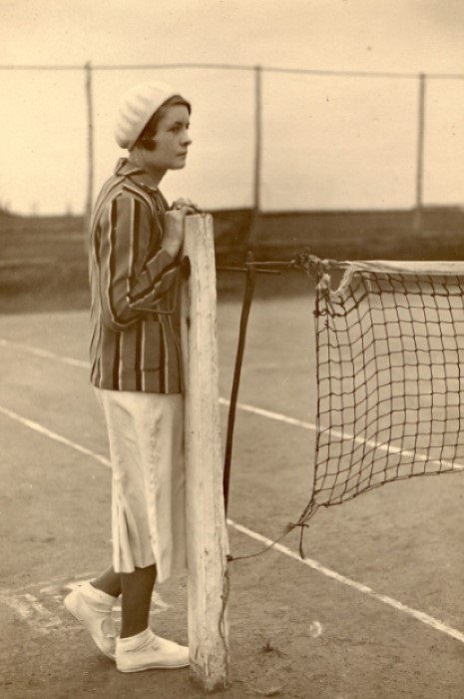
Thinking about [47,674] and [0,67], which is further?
[0,67]

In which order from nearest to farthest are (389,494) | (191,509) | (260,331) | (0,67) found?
(191,509) → (389,494) → (260,331) → (0,67)

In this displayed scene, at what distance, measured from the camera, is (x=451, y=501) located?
684 centimetres

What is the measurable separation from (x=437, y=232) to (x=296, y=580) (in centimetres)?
1891

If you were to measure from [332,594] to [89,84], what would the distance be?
15.2 meters

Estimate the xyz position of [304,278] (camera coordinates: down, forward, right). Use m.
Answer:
(-1.51, 21.58, 1.54)

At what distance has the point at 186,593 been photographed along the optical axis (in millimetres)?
5375

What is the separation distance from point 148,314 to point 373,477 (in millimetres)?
3825

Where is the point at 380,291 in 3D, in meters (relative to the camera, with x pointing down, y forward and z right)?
(-0.32, 5.64, 0.82)

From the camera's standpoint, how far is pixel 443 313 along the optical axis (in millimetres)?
15453

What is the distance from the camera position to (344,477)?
7.41m

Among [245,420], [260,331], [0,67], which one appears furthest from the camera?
[0,67]

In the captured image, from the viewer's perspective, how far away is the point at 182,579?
5.59 meters

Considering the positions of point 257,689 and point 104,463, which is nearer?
point 257,689

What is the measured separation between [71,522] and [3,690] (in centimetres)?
226

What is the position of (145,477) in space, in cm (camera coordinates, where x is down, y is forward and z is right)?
(52, 412, -35)

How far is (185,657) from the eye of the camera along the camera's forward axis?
448 cm

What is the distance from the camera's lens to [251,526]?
639 centimetres

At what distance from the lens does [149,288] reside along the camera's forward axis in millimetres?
3957

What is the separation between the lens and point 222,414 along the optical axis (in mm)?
9422

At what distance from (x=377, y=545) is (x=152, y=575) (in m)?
2.10

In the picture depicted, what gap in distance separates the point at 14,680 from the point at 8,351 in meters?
8.98

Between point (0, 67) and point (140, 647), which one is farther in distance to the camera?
point (0, 67)
